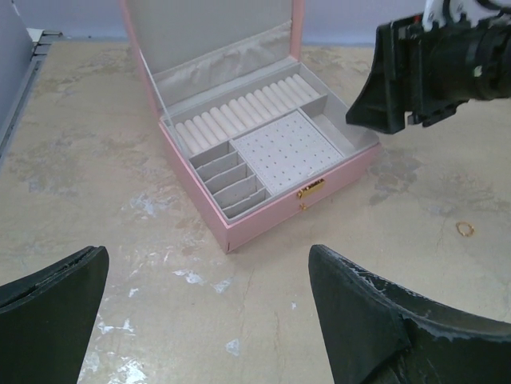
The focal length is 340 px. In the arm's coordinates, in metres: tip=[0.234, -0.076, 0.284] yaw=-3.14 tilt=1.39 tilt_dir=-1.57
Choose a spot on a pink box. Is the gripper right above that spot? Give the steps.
Pink box: at (265, 148)
Where the gripper would land: (214, 348)
Gap right in the image ≈ 0.060 m
Gap up in the image ≈ 0.216 m
Image right, in the arm's axes = (cos(yaw), sin(yaw)) = (cos(-3.14), sin(-3.14)) = (-1.000, -0.002)
Image up, in the arm's axes = (-sin(yaw), cos(yaw)) = (0.002, -1.000)
Move = gap right × image right + gap up × image up = 0.060 × (-1.000, -0.002) + 0.216 × (0.002, -1.000) = (-0.060, -0.216) m
Target = tip + move = (0.234, -0.076) + (-0.060, -0.216) = (0.174, -0.292) m
Distance to move = √((-0.060)² + (-0.216)²) = 0.224 m
Lined up (within 0.02 m)? 0.224 ≥ 0.02, so no
